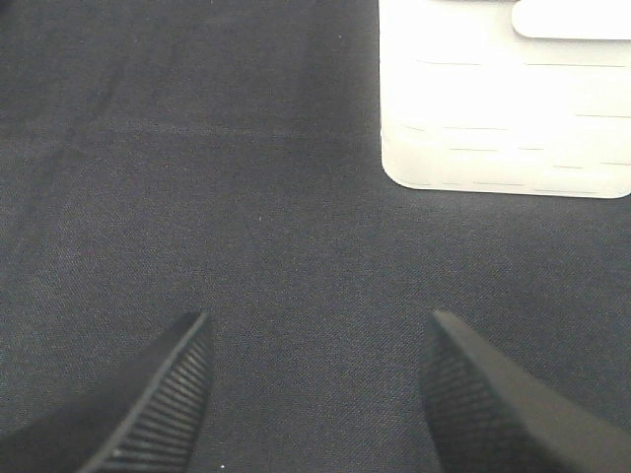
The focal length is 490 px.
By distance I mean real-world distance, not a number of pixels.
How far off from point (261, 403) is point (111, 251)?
0.564 feet

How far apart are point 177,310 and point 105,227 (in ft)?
0.34

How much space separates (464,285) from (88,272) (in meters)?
0.29

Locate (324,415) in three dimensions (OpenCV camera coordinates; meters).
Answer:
(0.006, 0.128, 0.325)

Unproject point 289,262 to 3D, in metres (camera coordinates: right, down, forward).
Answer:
(-0.021, 0.034, 0.390)

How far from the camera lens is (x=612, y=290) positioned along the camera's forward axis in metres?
0.38

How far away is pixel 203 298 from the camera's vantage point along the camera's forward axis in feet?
1.22

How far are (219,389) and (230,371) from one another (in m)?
0.01

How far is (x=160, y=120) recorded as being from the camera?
0.48 m

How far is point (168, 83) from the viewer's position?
51.0cm

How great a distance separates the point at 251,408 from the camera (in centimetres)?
32.7

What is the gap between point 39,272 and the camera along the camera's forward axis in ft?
1.26

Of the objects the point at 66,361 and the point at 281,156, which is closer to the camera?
the point at 66,361

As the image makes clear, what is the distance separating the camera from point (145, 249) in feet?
1.30

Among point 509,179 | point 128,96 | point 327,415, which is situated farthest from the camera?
point 128,96

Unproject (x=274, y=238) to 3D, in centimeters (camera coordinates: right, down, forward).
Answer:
(-3.3, 1.6, 40.2)

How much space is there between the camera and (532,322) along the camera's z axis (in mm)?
363

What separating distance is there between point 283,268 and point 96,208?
0.557 feet

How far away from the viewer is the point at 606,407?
329 millimetres

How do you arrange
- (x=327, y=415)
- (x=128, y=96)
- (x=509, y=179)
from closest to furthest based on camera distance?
(x=327, y=415), (x=509, y=179), (x=128, y=96)

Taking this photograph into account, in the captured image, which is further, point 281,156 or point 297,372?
point 281,156

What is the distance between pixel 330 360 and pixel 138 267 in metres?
0.17

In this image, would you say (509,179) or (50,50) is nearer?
(509,179)
